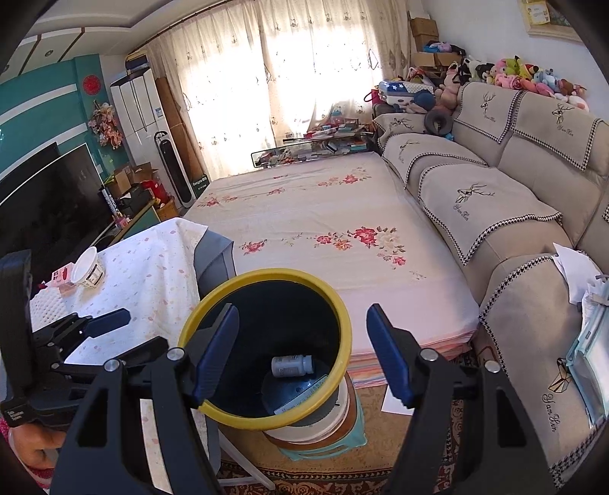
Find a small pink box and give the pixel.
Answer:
(63,276)

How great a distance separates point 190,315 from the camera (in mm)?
314

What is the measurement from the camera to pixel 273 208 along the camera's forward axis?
5.182 feet

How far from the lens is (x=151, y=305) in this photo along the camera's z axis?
0.935ft

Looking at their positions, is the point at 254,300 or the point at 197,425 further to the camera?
the point at 254,300

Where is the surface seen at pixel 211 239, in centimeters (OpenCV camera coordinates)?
(-20.1, -2.2, 49.0)

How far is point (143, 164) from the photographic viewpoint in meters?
1.97

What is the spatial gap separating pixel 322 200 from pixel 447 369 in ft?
4.96

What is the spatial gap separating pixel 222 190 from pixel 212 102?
1.16 m

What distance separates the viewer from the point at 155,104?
1815mm

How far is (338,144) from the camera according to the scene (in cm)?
220.1

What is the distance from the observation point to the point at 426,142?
126.2cm

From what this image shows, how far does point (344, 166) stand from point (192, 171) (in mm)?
1776

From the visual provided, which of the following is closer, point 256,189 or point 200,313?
point 200,313

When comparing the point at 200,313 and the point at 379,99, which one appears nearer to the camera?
the point at 200,313

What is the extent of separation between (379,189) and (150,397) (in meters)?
1.62

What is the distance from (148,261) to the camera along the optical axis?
360 mm

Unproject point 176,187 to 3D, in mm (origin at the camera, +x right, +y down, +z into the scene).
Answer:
(-1378, -674, 2233)
